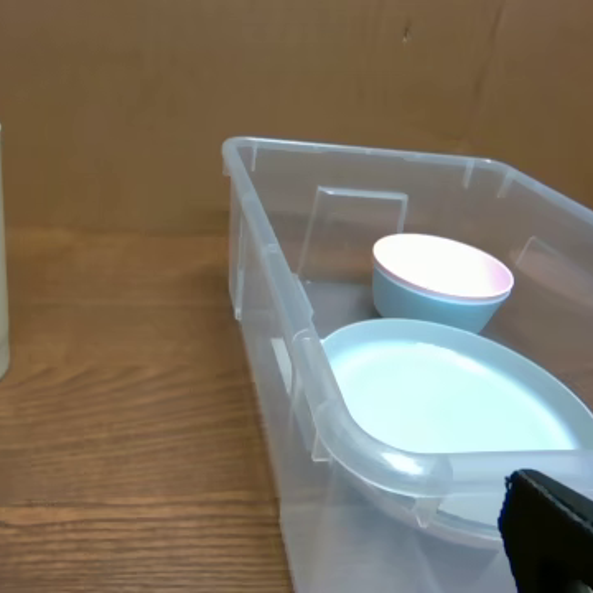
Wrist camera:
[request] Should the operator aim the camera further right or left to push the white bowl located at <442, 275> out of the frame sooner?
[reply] left
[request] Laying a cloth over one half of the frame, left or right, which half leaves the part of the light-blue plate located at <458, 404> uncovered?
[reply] left
